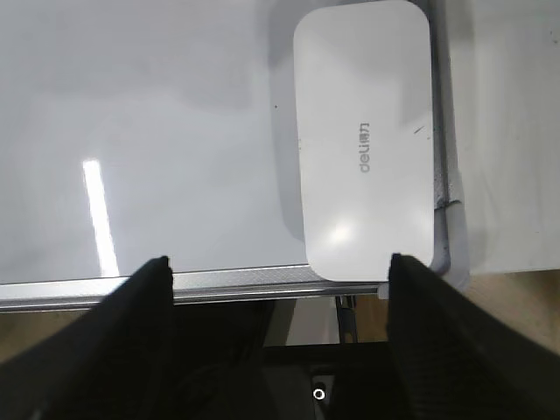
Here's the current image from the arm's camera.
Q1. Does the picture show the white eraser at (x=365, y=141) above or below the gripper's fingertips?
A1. Above

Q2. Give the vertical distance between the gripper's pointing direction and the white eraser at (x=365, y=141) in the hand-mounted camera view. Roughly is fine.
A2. Up 10 millimeters

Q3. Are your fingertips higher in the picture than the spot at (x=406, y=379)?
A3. Yes

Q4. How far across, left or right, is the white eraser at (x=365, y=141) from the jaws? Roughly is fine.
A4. Right 44 millimeters

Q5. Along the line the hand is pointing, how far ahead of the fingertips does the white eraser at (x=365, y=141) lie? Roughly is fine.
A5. Approx. 99 millimeters

